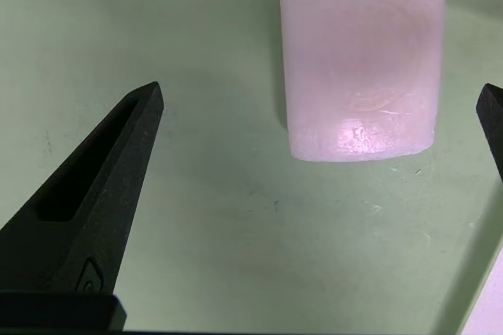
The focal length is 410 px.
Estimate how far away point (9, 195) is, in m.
0.201
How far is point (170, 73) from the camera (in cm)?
18.2
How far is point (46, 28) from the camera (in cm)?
17.6
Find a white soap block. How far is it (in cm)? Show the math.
Position in the image: (360, 42)
Edges: (283, 51), (442, 41)
Size in the image = sqrt((442 - 283)^2 + (51 - 41)^2) = 159 px
Physical size: about 5.8 cm
Distance = focal length * physical size / size in the image = 410 * 5.8 / 159 = 15.0 cm
